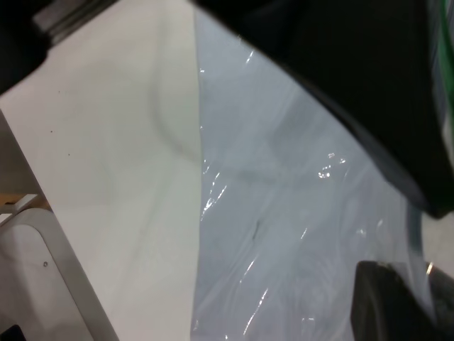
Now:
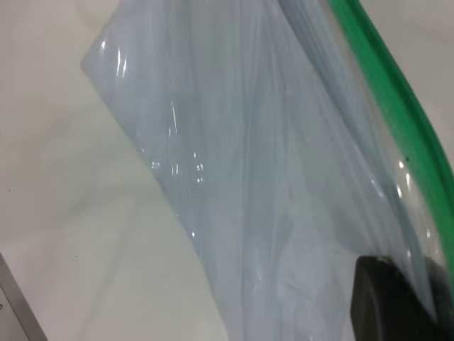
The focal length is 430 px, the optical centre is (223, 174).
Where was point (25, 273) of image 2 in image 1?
[92, 251]
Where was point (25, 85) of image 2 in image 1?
[98, 49]
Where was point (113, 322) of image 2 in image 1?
[184, 314]
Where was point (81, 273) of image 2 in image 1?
[152, 258]
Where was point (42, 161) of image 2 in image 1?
[115, 134]
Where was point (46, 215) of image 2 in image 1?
[117, 193]
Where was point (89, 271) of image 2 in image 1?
[160, 256]
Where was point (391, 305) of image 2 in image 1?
on the gripper
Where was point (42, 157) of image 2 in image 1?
[114, 129]
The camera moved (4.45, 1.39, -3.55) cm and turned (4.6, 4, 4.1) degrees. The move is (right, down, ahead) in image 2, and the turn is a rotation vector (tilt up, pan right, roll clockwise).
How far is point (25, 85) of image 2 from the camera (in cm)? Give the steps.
Match in image 1: (98, 49)
Lens distortion: small
Without the rotation = (98, 49) rotated by (-4.6, -4, -4.1) degrees = (60, 93)
Shift in x = 60 − 25 = 35 px
Pixels from centre = 60 − 223 = -163 px
Depth = (focal length × move right − pixels from centre × move ahead) ÷ shift = (430 × 4.45 − (-163) × (-3.55)) ÷ 35 = (1913.5 − 578.65) ÷ 35 = 1334.85 ÷ 35 = 38.1 cm
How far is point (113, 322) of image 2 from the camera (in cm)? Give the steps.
Match in image 1: (184, 314)
Lens distortion: small
Without the rotation = (184, 314) rotated by (-4.6, -4, -4.1) degrees = (164, 358)
Shift in x = 164 − 113 = 51 px
Pixels from centre = 164 − 223 = -59 px
Depth = (focal length × move right − pixels from centre × move ahead) ÷ shift = (430 × 4.45 − (-59) × (-3.55)) ÷ 51 = (1913.5 − 209.45) ÷ 51 = 1704.05 ÷ 51 = 33.4 cm
